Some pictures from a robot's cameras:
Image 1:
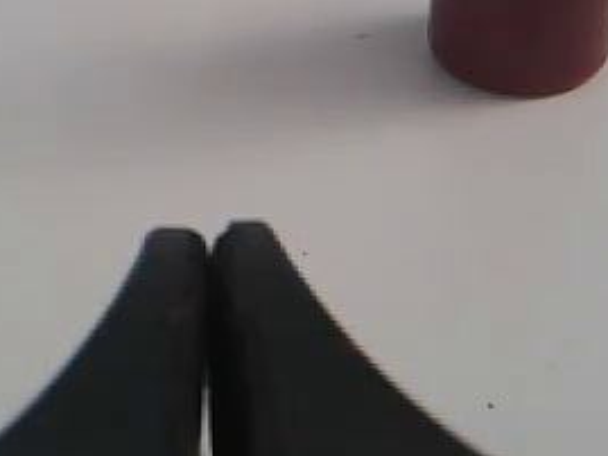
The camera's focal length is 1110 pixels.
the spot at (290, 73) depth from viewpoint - 17.9 inches
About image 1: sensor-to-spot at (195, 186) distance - 16.0 inches
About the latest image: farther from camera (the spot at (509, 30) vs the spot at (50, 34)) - the spot at (50, 34)
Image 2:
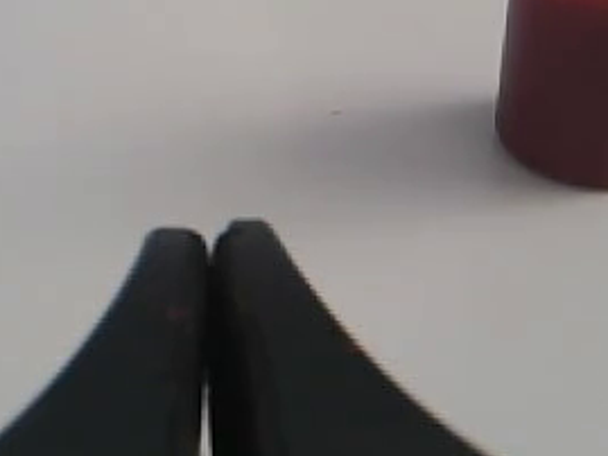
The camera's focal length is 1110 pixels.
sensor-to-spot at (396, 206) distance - 17.1 inches
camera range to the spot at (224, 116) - 18.9 inches
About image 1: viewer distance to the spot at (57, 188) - 16.0 inches
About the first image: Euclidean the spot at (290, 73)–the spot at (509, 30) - 3.6 inches
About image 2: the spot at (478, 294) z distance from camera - 15.7 inches
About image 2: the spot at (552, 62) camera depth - 16.5 inches
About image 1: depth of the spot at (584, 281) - 14.5 inches
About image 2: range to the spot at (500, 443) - 13.9 inches
